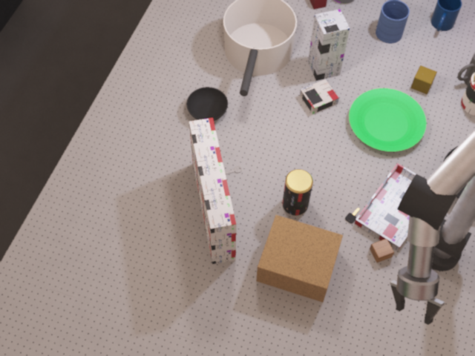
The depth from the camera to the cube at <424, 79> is 6.3 feet.
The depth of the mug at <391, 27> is 6.6 feet.
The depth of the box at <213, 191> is 5.2 feet.
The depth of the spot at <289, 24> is 6.6 feet.
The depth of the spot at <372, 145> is 6.1 feet.
